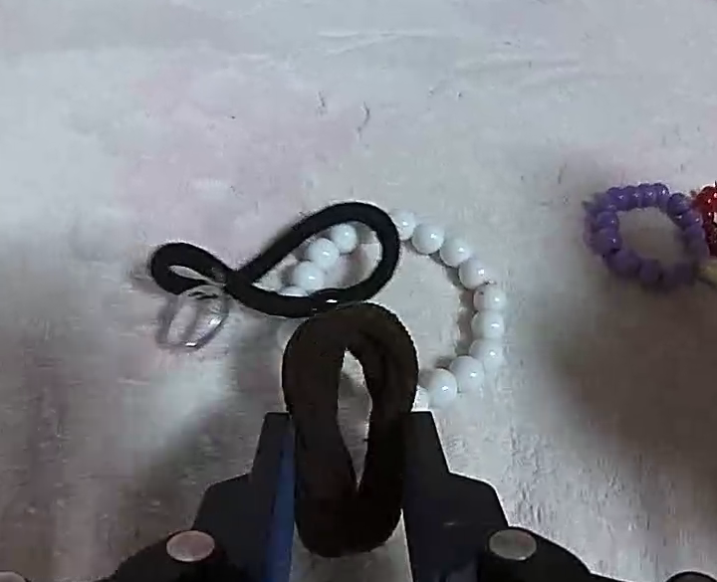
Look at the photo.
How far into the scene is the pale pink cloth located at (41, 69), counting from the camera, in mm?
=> 205 mm
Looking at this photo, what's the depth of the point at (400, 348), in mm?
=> 132 mm
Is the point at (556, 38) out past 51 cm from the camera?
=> no
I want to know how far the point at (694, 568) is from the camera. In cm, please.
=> 13.7 cm
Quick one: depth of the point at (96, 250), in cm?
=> 16.4 cm
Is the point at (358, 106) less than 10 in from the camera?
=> yes
